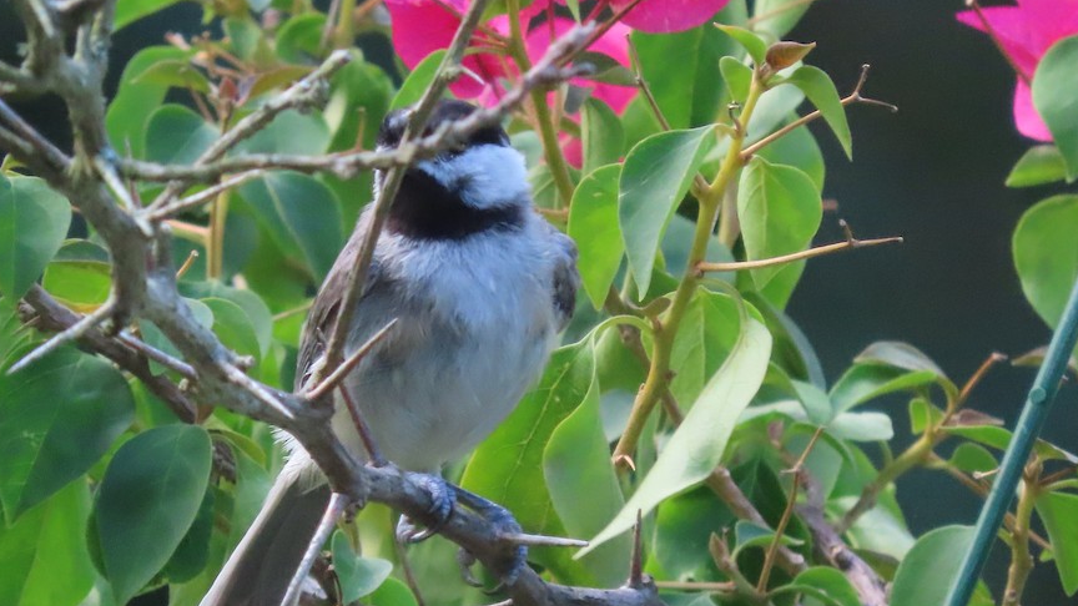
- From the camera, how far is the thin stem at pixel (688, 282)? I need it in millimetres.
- The camera is 354 millimetres from the thin stem at pixel (688, 282).
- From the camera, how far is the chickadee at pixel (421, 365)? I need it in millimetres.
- The camera is 462 millimetres from the chickadee at pixel (421, 365).
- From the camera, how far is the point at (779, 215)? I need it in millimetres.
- The camera is 356 millimetres from the point at (779, 215).
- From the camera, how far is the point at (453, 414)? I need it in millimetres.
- The camera is 472 millimetres from the point at (453, 414).
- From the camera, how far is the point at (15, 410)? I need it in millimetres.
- The camera is 326 millimetres from the point at (15, 410).
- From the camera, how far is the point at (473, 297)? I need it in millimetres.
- The camera is 460 millimetres from the point at (473, 297).
